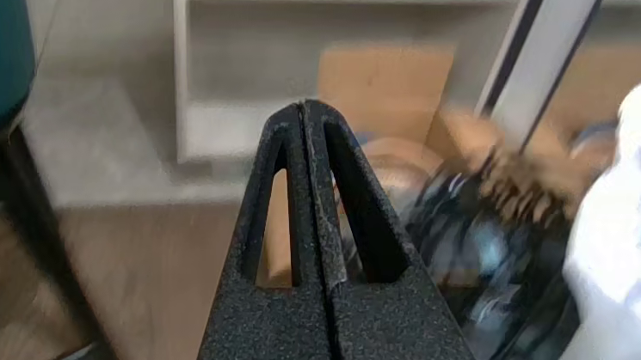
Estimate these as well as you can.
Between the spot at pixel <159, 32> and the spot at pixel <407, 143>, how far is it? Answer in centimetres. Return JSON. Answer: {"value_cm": 79.9}
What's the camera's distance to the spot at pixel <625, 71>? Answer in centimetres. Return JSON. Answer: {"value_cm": 111.5}
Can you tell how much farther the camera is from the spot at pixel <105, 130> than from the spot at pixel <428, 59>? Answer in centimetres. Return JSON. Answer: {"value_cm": 23.4}
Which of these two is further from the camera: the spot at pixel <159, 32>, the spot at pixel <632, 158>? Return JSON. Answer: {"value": "spot at pixel <159, 32>"}
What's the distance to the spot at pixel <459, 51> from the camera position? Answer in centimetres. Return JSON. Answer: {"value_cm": 114.6}
